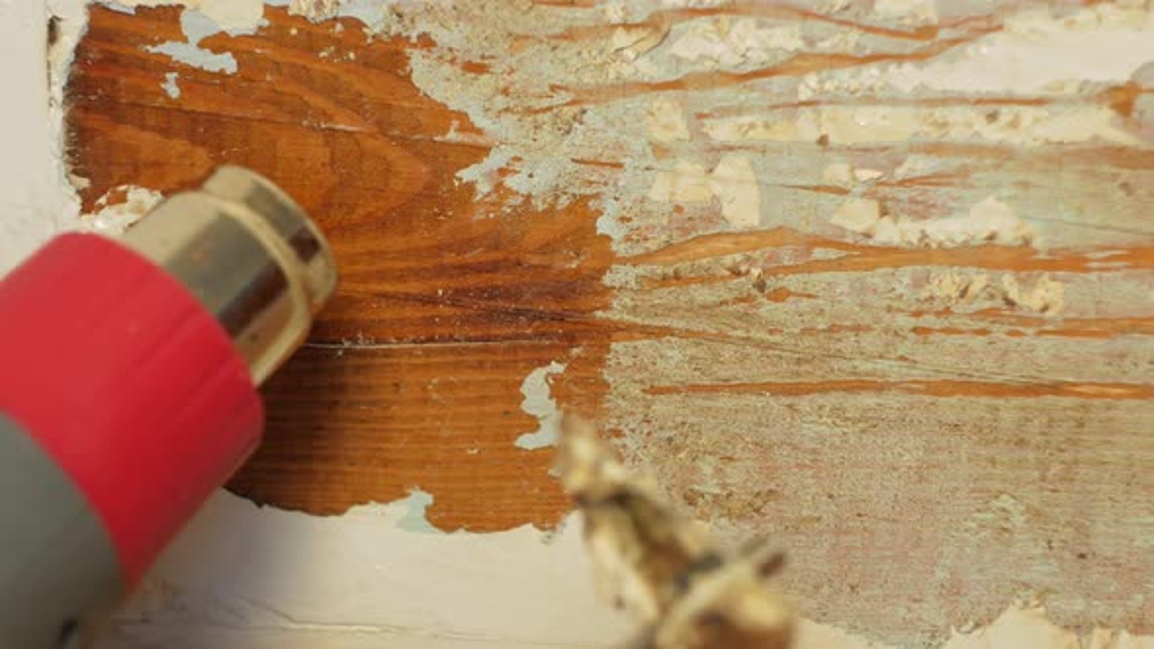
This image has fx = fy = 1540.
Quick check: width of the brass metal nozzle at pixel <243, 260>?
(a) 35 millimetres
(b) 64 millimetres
a
